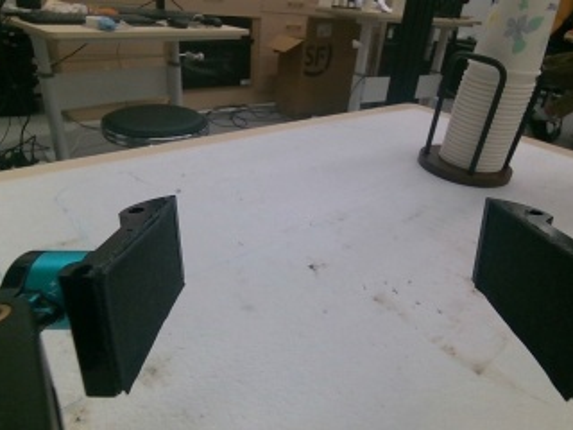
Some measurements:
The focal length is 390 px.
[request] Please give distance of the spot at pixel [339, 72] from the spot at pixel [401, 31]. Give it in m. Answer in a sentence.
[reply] It comes to 1.42 m.
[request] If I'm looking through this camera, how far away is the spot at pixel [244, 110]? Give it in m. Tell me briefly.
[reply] Approximately 2.95 m.
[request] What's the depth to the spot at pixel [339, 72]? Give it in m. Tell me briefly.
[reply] 2.84 m, roughly.
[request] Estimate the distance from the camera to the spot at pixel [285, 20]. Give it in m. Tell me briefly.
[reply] 2.98 m.
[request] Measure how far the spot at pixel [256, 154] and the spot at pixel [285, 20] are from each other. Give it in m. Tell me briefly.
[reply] Around 2.91 m.
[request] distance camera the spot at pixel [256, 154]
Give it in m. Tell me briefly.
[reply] Roughly 0.45 m from the viewpoint.
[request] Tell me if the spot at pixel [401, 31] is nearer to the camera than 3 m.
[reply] Yep
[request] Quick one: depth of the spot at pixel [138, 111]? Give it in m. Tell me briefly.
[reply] Around 1.25 m.
